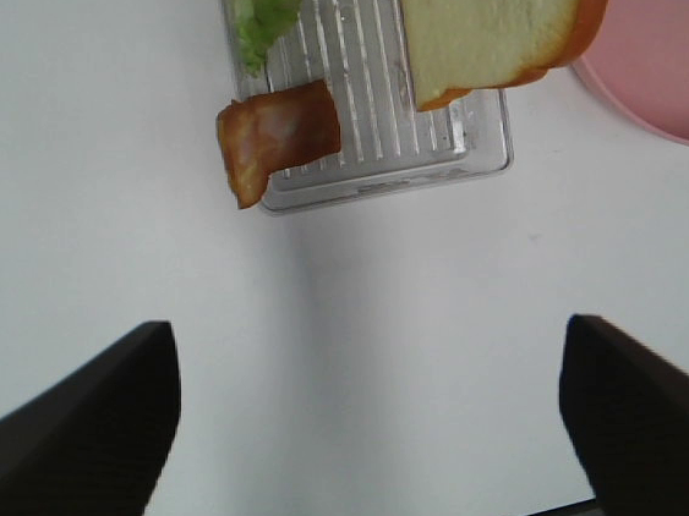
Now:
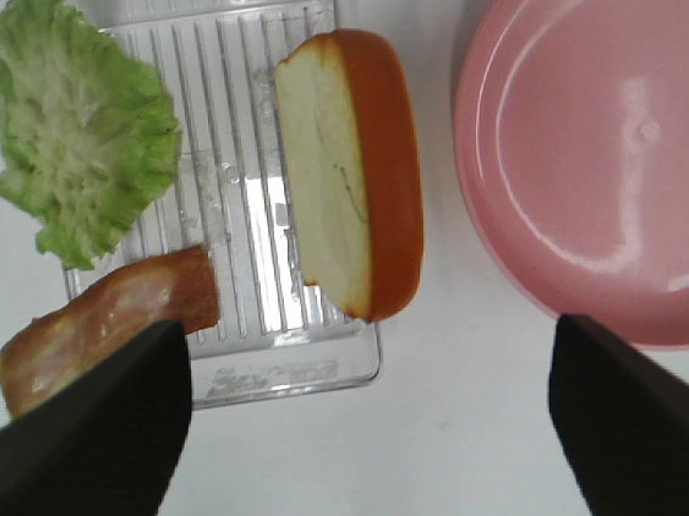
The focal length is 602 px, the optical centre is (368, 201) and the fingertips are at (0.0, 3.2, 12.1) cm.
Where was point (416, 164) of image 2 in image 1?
out of view
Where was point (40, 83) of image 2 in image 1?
out of view
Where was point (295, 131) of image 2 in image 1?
out of view
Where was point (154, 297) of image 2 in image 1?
[281, 128]
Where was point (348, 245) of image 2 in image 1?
[533, 3]
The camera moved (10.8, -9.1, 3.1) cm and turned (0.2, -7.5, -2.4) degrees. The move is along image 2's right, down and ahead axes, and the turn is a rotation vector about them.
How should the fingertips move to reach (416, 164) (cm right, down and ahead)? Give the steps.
Same point in image 1: out of view, so can't triangulate
Depth by eye ≈ 18.3 cm
Right of the camera = (x − centre x) × depth ÷ focal length = (416 − 368) × 18.3 ÷ 602 = 1.5 cm
Down from the camera = (y − centre y) × depth ÷ focal length = (164 − 201) × 18.3 ÷ 602 = -1.1 cm
Offset = (right, down, depth) − fingertips = (1.5, -1.1, 18.3) − (0.0, 3.2, 12.1) = (1.5, -4.3, 6.2) cm
Between the fingers? no
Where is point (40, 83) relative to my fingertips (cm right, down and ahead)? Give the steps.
Same point in image 1: out of view, so can't triangulate
Depth by eye ≈ 25.0 cm
Right of the camera ≈ -13.4 cm
Down from the camera ≈ -4.9 cm
Offset = (right, down, depth) − fingertips = (-13.4, -4.9, 25.0) − (0.0, 3.2, 12.1) = (-13.4, -8.1, 12.9) cm
Between the fingers? no
